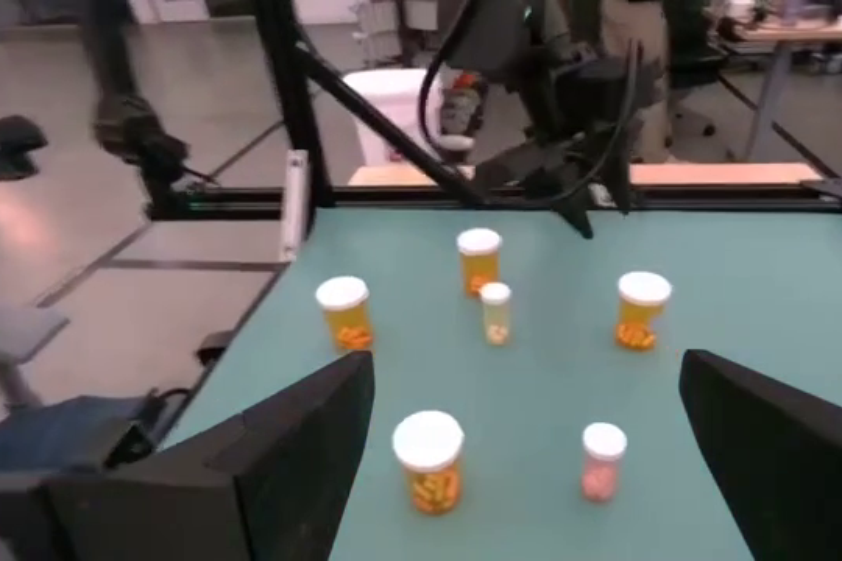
the white cap at (429, 435) lateral displacement from the jaws ... left 4.3 cm
the bottle at (495, 293) along-axis offset from the gripper tips ... 34.3 cm
gripper advance needed to reach the white cap at (429, 435) ... 18.4 cm
the white cap at (429, 435) vertical misalignment, end effector frame ... down 15.9 cm
